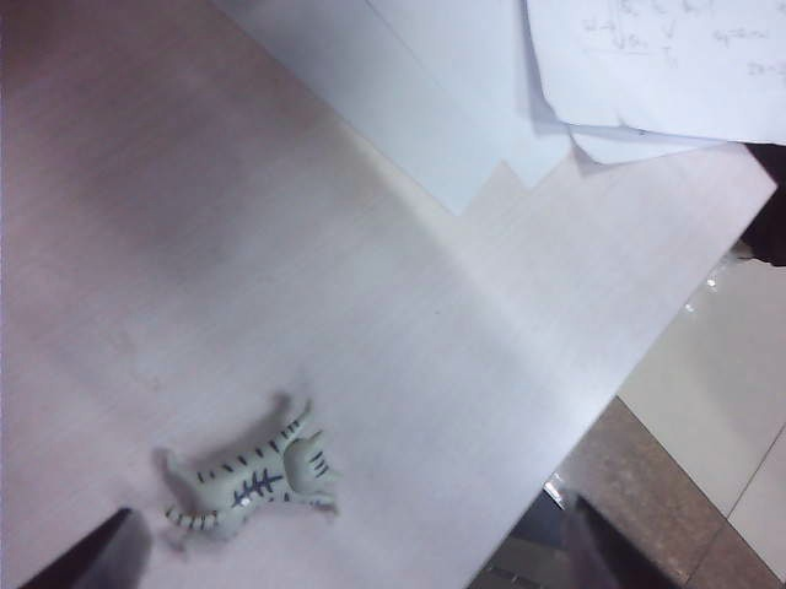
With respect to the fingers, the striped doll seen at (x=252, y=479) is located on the left.
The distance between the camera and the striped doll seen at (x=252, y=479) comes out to 7.3 in.
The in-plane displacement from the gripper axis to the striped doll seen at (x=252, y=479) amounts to 1.6 in left and 2.5 in down.
